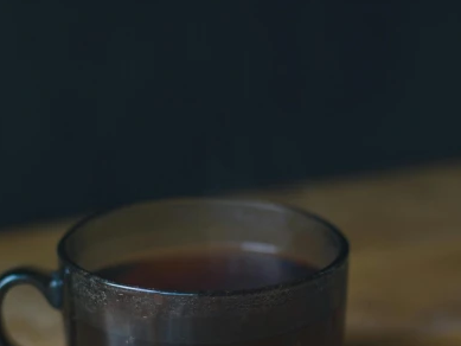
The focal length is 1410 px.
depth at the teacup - 46.1 centimetres
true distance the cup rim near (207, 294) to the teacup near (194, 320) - 1.0 centimetres
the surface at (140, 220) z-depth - 53.9 centimetres
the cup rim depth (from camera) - 45.8 centimetres
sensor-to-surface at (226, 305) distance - 46.0 centimetres
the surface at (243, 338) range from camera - 46.5 centimetres
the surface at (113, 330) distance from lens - 47.4 centimetres
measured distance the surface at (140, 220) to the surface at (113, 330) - 7.7 centimetres
